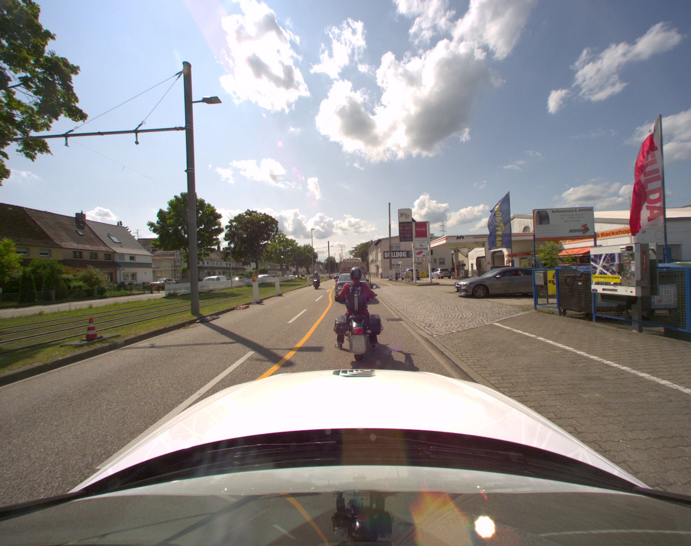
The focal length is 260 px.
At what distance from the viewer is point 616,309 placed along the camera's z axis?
687 centimetres

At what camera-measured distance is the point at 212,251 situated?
2779 centimetres

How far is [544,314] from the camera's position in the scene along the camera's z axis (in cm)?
738

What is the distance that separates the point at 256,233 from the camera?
38.9 m

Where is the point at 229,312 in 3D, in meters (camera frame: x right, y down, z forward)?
(-5.42, 1.80, 11.64)

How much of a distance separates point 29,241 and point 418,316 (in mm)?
41236

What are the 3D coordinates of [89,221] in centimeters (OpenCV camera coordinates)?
(-3783, -716, 3743)

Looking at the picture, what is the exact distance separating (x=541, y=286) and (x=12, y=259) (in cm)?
3629

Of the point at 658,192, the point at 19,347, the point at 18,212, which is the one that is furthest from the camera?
the point at 18,212

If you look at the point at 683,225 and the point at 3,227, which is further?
the point at 3,227

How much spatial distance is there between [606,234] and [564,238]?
21483mm

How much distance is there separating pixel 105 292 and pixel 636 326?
115 ft

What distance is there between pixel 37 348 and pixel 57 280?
71.2 feet

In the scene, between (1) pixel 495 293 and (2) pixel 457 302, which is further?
(1) pixel 495 293

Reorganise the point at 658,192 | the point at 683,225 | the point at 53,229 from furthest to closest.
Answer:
1. the point at 53,229
2. the point at 683,225
3. the point at 658,192

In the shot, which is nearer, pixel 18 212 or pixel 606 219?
pixel 606 219

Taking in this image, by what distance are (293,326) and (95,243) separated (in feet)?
143

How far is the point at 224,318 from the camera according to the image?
985 centimetres

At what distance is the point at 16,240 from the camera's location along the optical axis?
2627cm

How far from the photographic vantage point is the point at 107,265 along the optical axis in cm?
3476

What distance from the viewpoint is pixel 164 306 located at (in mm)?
14510

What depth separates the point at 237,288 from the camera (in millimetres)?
31600

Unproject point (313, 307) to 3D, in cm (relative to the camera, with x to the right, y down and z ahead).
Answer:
(-165, 159, 1142)
